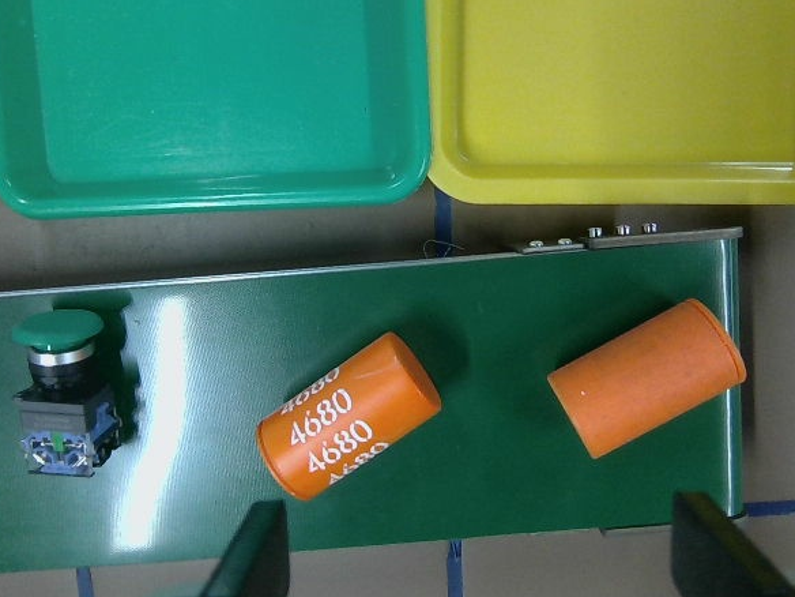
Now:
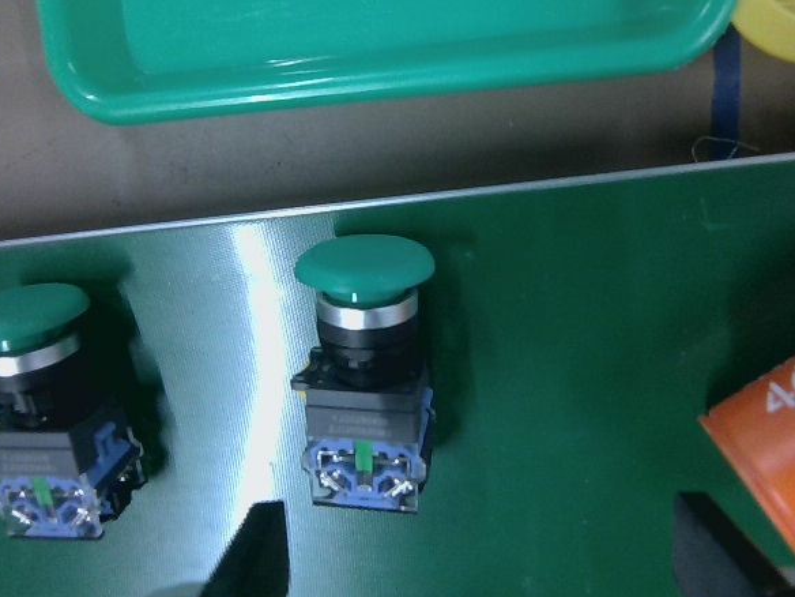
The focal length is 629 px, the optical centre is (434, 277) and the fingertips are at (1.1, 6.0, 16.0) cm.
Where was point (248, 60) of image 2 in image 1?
[131, 179]
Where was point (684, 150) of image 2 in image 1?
[418, 247]
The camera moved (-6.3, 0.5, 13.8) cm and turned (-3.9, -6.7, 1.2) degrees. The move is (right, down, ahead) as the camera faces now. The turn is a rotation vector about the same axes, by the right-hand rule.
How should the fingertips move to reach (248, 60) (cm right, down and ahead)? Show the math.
Match in image 1: (131, 179)
Lens distortion: small
Without the rotation = (131, 179) rotated by (3.9, 6.7, -1.2) degrees = (212, 146)
Shift in y = 146 − 60 = 86 px
Pixels from centre = 146 − 277 = -131 px
Depth = (focal length × move down − pixels from centre × move ahead) ÷ shift = (629 × 0.5 − (-131) × 13.8) ÷ 86 = (314.5 − (-1807.8)) ÷ 86 = 2122.3 ÷ 86 = 24.7 cm
Right of the camera = (x − centre x) × depth ÷ focal length = (248 − 434) × 24.7 ÷ 629 = -7.3 cm
Down from the camera = (y − centre y) × depth ÷ focal length = (60 − 277) × 24.7 ÷ 629 = -8.5 cm
Offset = (right, down, depth) − fingertips = (-7.3, -8.5, 24.7) − (1.1, 6.0, 16.0) = (-8.4, -14.5, 8.7) cm
Between the fingers? no
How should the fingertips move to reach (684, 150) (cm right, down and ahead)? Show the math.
Match in image 1: (418, 247)
Lens distortion: small
Without the rotation = (418, 247) rotated by (3.9, 6.7, -1.2) degrees = (491, 203)
Shift in x = 491 − 684 = -193 px
Pixels from centre = 491 − 434 = 57 px
Depth = (focal length × move right − pixels from centre × move ahead) ÷ shift = (629 × (-6.3) − 57 × 13.8) ÷ (-193) = (-3962.7 − 786.6) ÷ (-193) = -4749.3 ÷ (-193) = 24.6 cm
Right of the camera = (x − centre x) × depth ÷ focal length = (684 − 434) × 24.6 ÷ 629 = 9.8 cm
Down from the camera = (y − centre y) × depth ÷ focal length = (150 − 277) × 24.6 ÷ 629 = -5.0 cm
Offset = (right, down, depth) − fingertips = (9.8, -5.0, 24.6) − (1.1, 6.0, 16.0) = (8.7, -11.0, 8.6) cm
Between the fingers? no
